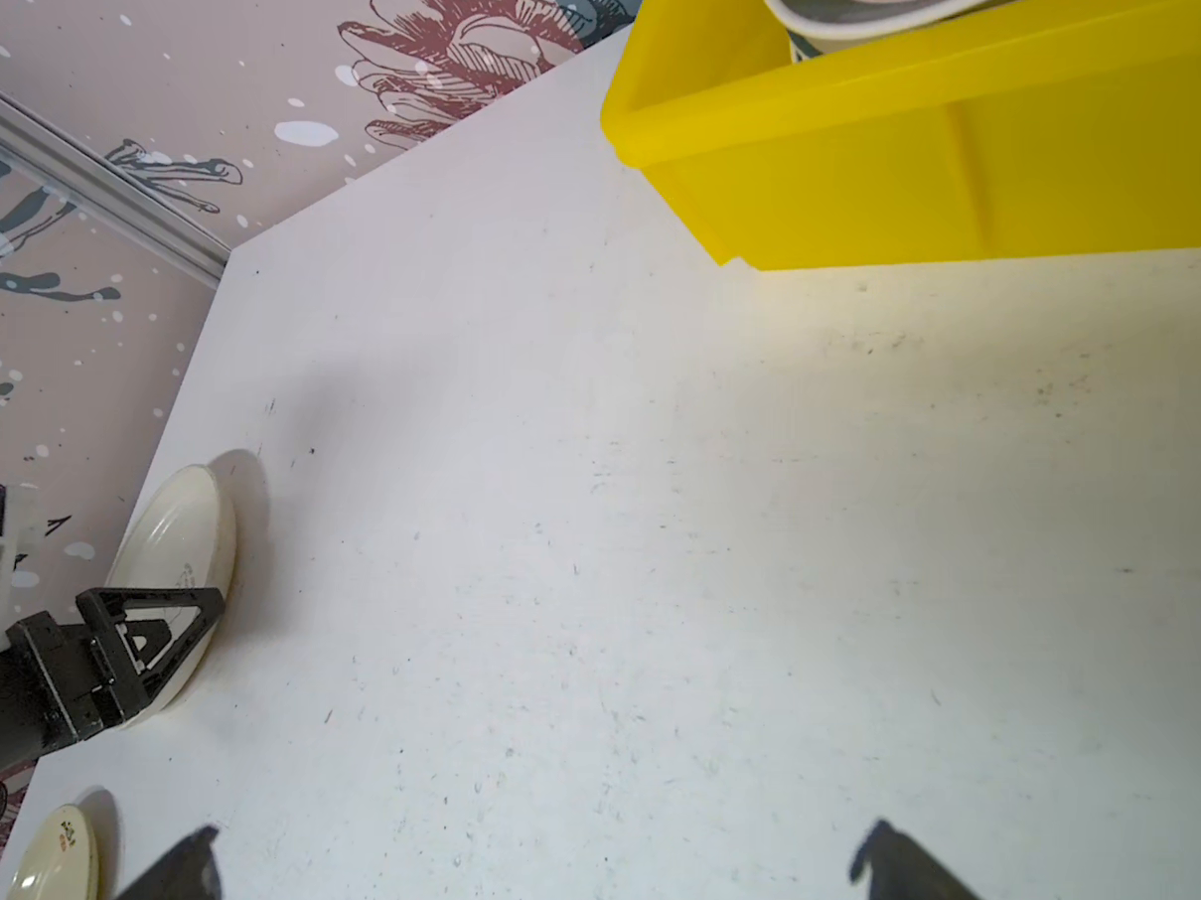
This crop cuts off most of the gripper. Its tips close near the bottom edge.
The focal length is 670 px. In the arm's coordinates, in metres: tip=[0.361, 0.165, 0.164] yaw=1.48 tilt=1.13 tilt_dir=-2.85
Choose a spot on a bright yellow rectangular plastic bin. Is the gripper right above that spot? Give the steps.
Bright yellow rectangular plastic bin: pixel (1040, 158)
Going straight down, the gripper lands at: (859, 881)
Gap right in the picture ≈ 0.102 m
Gap up in the picture ≈ 0.157 m
Picture right, in the arm's axes = (cos(yaw), sin(yaw)) = (cos(1.48), sin(1.48)) = (0.091, 0.996)
Picture up, in the arm's axes = (-sin(yaw), cos(yaw)) = (-0.996, 0.091)
Move = gap right × picture right + gap up × picture up = 0.102 × (0.091, 0.996) + 0.157 × (-0.996, 0.091) = (-0.147, 0.116) m
Target = tip + move = (0.361, 0.165) + (-0.147, 0.116) = (0.214, 0.281) m
Length of the move = √((-0.147)² + 0.116²) = 0.187 m
Lined up (within 0.02 m)? 0.187 ≥ 0.02, so no
